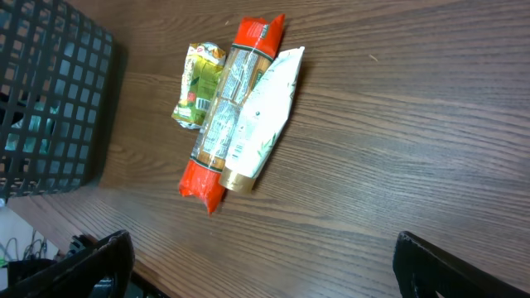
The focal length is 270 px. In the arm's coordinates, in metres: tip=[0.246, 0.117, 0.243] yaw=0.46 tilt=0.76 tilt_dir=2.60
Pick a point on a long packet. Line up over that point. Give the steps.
Long packet: pixel (257, 42)
Spot straight below the gripper: (360, 213)
Gap right in the picture ~ -0.123 m
Gap up in the picture ~ 0.237 m
Picture right, in the arm's axes = (cos(yaw), sin(yaw)) = (cos(0.46), sin(0.46)) = (0.896, 0.444)
Picture up, in the arm's axes = (-sin(yaw), cos(yaw)) = (-0.444, 0.896)
Move = gap right * picture right + gap up * picture up = -0.123 * (0.896, 0.444) + 0.237 * (-0.444, 0.896) = (-0.215, 0.158) m
New position = tip + move = (0.246, 0.117) + (-0.215, 0.158) = (0.031, 0.275) m
Distance to move = sqrt((-0.215)**2 + 0.158**2) = 0.267 m
Lined up before moving (within 0.02 m)? 0.267 >= 0.02, so no
